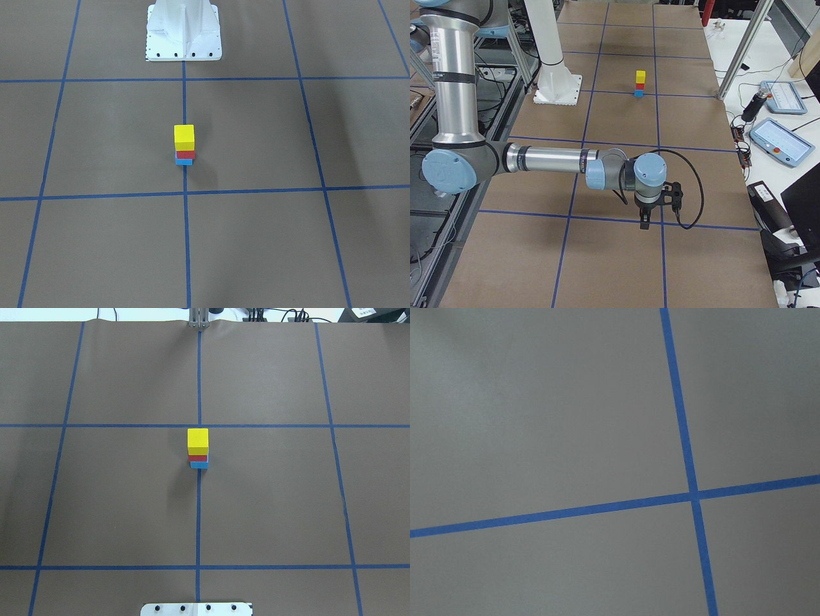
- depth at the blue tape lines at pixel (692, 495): 34.1 cm.
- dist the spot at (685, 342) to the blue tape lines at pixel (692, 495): 17.9 cm.
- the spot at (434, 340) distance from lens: 38.5 cm.
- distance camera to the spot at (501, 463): 36.6 cm.
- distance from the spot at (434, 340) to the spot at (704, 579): 44.7 cm.
